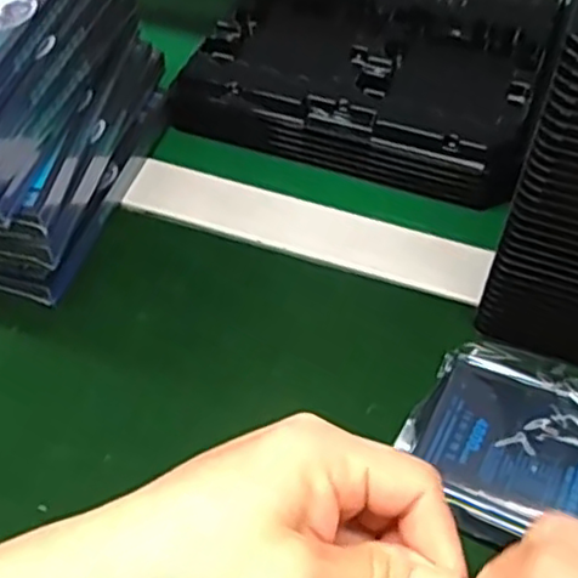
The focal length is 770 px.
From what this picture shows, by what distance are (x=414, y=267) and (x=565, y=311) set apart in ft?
0.302

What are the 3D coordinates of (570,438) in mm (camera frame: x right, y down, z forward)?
(125, 67, 340)

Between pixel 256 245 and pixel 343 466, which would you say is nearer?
pixel 343 466

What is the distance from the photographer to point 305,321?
1.338 feet

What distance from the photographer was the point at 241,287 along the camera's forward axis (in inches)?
16.56

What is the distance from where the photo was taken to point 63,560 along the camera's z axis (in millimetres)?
226

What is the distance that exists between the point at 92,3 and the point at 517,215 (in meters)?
0.228

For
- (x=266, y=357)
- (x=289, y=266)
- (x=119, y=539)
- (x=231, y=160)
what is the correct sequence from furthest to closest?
(x=231, y=160) → (x=289, y=266) → (x=266, y=357) → (x=119, y=539)

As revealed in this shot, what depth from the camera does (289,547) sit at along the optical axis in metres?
0.219

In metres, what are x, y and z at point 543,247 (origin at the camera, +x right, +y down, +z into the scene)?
(0.114, -0.019, 0.341)

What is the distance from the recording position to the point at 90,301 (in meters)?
0.416

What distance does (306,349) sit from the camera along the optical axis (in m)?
0.395

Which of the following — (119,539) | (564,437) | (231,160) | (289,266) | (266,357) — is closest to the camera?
(119,539)

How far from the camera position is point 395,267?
427 mm

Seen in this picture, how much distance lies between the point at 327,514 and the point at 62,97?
24.4 centimetres

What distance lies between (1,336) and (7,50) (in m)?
0.146

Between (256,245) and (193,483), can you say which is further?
(256,245)

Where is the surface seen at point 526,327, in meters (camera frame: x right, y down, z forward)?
(0.116, 0.019, 0.373)

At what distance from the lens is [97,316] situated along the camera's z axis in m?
0.408

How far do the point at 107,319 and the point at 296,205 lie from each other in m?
0.131

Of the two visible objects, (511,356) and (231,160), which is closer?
(511,356)

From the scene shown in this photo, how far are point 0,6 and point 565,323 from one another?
0.963ft

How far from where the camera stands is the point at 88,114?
0.406 metres
